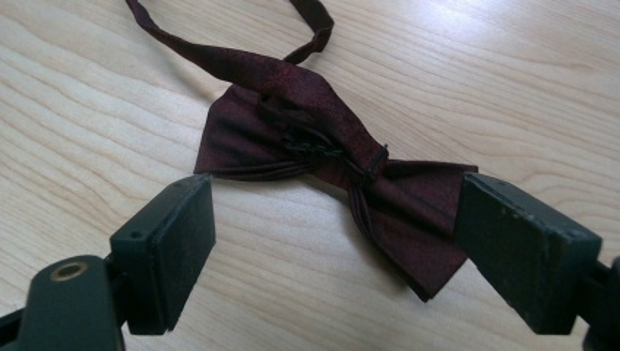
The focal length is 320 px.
estimated depth of the spot at pixel (607, 141)	0.151 meters
farther from viewpoint the spot at pixel (323, 262) vs the spot at pixel (492, 92)	the spot at pixel (492, 92)
camera depth of the spot at pixel (103, 218)	0.134 meters
true distance the spot at pixel (492, 92) to the spot at pixel (607, 141)	0.058 meters
far object the spot at pixel (152, 185) vs the spot at pixel (230, 28)	the spot at pixel (230, 28)
the spot at pixel (230, 28) ↔ the spot at pixel (103, 218) distance	0.109 meters
